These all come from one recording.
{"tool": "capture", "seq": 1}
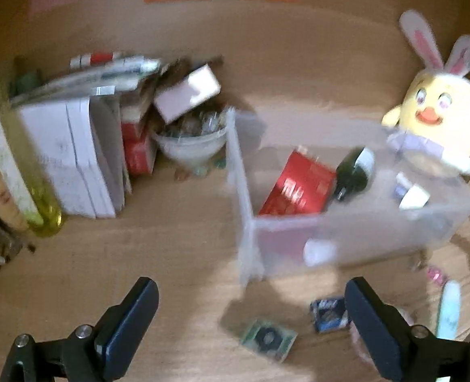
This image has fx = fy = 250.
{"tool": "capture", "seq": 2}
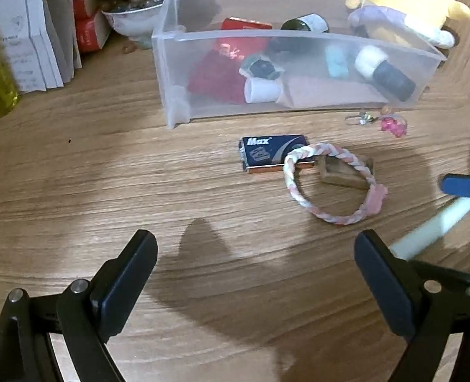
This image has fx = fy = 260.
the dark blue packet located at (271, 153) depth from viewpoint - 17 cm
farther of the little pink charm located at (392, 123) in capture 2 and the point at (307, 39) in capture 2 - the little pink charm located at (392, 123) in capture 2
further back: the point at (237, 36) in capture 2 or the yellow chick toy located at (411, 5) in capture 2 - the yellow chick toy located at (411, 5) in capture 2
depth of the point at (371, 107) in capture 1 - 38 cm
